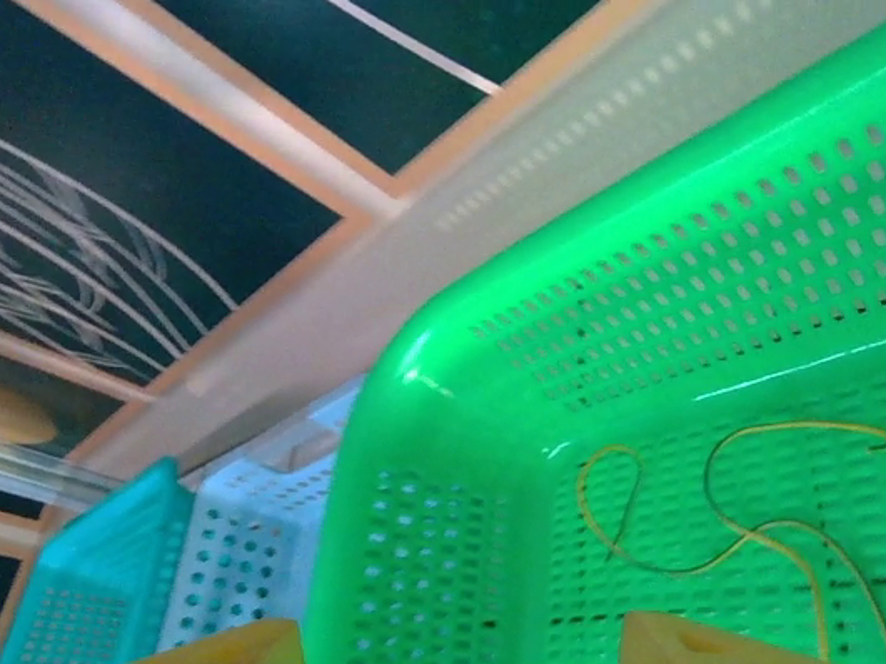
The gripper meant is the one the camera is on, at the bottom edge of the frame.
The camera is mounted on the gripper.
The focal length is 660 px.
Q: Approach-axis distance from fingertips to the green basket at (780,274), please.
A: 15.0 cm
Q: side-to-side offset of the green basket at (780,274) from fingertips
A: 11.1 cm right
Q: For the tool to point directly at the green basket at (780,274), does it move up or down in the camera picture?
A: up
